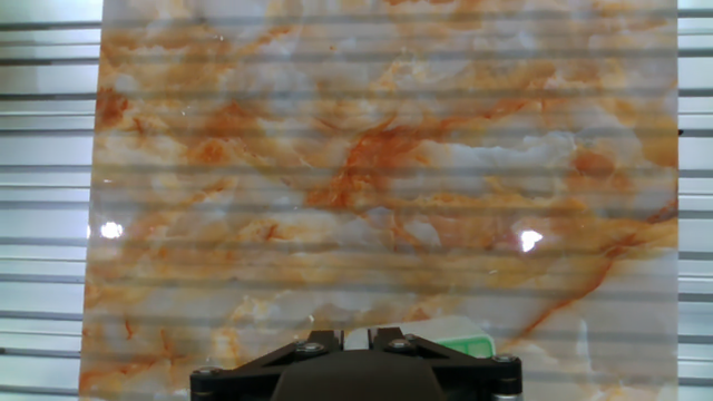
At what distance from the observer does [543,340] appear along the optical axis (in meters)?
0.500

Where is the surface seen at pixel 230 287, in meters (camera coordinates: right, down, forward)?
(-0.138, 0.084, 0.532)

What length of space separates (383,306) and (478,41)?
0.290 meters

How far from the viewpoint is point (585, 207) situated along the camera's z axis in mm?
503

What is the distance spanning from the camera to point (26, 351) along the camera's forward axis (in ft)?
1.803

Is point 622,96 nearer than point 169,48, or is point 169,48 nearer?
point 622,96

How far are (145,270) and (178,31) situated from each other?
26.2cm

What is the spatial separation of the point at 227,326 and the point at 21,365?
0.237 m

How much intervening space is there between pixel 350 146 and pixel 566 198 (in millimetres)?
225

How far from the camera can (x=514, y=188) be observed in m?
0.510

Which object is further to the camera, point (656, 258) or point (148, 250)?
point (148, 250)

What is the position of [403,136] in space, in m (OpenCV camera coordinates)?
(0.044, -0.074, 0.523)

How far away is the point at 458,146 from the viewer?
0.518 m

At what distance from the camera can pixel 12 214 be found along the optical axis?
0.560 m

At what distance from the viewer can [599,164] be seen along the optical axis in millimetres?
504

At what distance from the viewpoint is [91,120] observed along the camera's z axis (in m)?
0.557

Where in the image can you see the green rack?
(462, 341)
